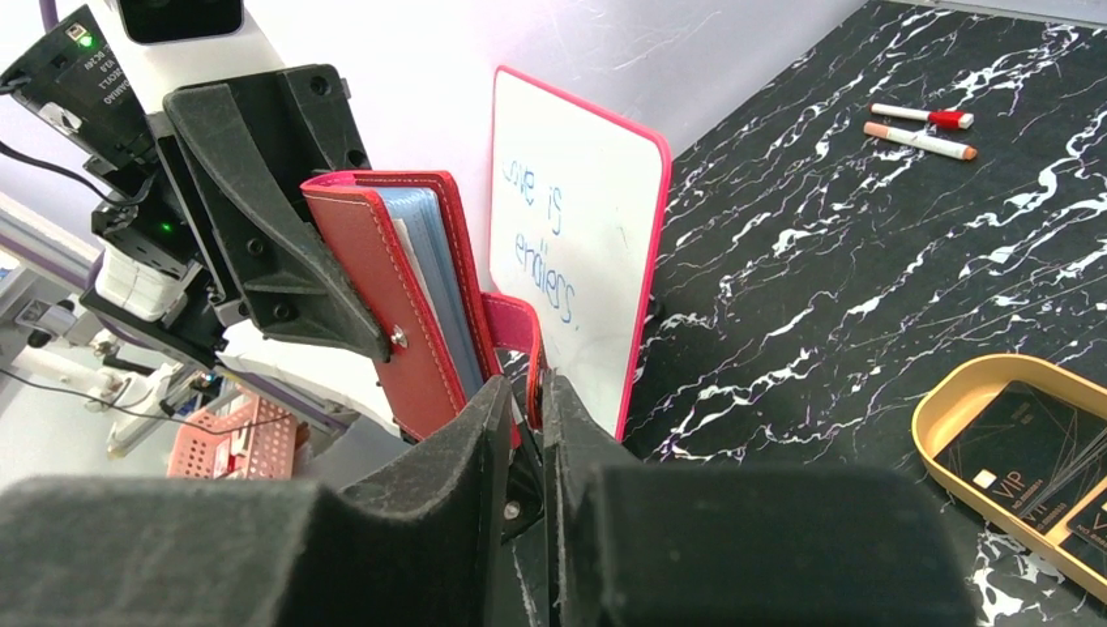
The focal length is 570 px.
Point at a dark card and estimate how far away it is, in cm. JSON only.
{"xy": [1031, 434], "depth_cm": 37.2}
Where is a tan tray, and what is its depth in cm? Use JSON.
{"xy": [954, 401], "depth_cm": 40.9}
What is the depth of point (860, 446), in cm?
44.7
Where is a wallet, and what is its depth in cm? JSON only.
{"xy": [389, 216], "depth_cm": 16.1}
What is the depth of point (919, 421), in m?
0.397
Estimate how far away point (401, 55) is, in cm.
66.7
